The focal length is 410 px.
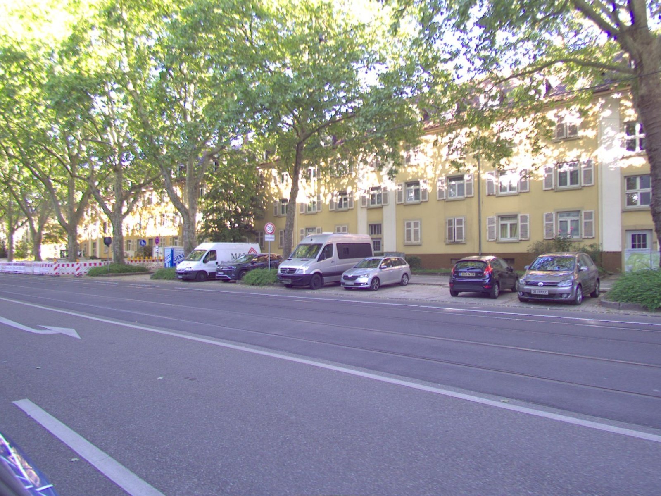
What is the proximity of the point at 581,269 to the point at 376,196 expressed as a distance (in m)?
21.0

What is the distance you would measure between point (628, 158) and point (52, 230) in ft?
256

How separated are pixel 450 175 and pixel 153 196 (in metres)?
40.3

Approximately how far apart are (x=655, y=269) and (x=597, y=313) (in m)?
5.87

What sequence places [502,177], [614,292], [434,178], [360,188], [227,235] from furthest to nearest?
[227,235] > [360,188] > [434,178] > [502,177] > [614,292]

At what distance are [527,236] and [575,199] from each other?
10.8ft

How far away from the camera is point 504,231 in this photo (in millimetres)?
26824

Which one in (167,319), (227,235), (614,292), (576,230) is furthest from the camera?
(227,235)

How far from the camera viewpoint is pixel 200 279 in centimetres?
2483

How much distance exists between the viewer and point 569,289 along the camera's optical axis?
12036 mm

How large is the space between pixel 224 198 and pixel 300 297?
2492 centimetres

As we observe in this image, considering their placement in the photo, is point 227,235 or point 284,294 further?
point 227,235

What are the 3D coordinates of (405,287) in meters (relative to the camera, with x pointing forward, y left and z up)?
(19.44, -3.58, -1.82)

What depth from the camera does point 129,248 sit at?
191ft

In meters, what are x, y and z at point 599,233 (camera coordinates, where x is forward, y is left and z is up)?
(23.02, -15.23, 0.78)

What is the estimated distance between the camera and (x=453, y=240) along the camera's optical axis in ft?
92.7

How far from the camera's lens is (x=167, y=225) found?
170 ft

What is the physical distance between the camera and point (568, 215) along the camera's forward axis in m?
24.2

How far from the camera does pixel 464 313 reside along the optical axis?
32.9ft

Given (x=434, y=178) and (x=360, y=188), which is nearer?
(x=434, y=178)

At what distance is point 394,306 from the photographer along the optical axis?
38.8 feet

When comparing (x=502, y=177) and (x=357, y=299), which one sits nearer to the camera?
(x=357, y=299)

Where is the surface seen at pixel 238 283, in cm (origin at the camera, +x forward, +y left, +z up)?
(2210, 488, -186)
